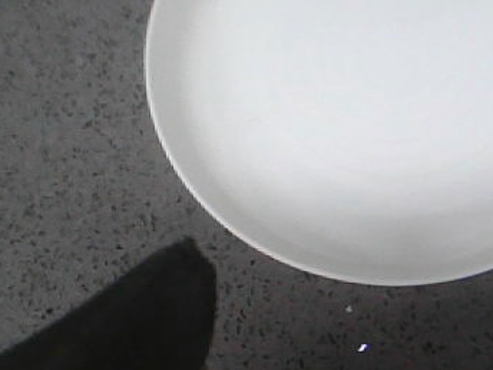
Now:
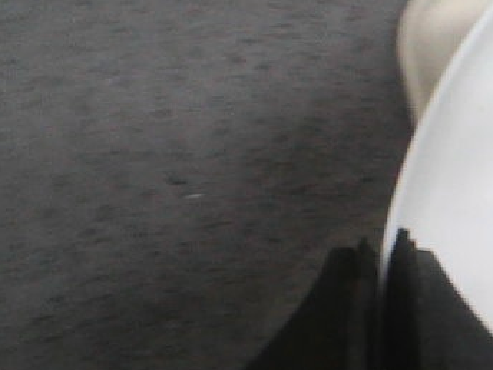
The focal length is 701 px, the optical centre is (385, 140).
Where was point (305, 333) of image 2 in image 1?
on the gripper
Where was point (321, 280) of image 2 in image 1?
on the gripper
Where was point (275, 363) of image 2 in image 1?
on the gripper
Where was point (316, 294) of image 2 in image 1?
on the gripper
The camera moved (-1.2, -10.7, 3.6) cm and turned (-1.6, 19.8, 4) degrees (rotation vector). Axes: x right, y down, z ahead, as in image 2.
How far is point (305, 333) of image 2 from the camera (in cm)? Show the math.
Match in image 1: it moves with the camera, so can't triangulate
Estimated depth ≈ 9.0 cm
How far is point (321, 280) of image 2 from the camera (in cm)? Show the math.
Match in image 1: it moves with the camera, so can't triangulate
Estimated depth ≈ 10.9 cm
